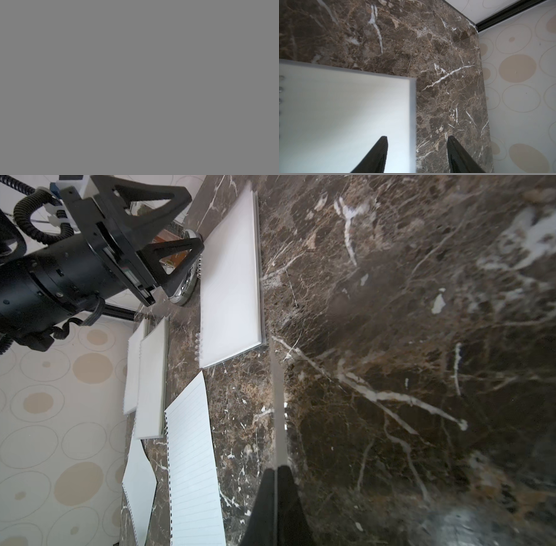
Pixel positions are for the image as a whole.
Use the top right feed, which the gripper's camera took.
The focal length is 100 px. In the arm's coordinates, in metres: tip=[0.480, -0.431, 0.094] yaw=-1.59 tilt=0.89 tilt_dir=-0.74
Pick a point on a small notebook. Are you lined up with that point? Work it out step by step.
Small notebook: pixel (346, 112)
Where the gripper would land, going straight down: (388, 127)
Error right in the image: about -0.053 m
Error up in the image: about 0.025 m
Image right, in the arm's axes = (cos(yaw), sin(yaw)) = (cos(-1.59), sin(-1.59)) = (-0.019, -1.000)
Image up, in the arm's axes = (-sin(yaw), cos(yaw)) = (1.000, -0.019)
Move = error right * image right + error up * image up = -0.053 * (-0.019, -1.000) + 0.025 * (1.000, -0.019) = (0.026, 0.053) m
Target = tip + move = (0.480, -0.431) + (0.026, 0.053) = (0.506, -0.378) m
Distance to move = sqrt(0.026^2 + 0.053^2) = 0.059 m
Lined up (within 0.02 m)? 0.059 >= 0.02, so no
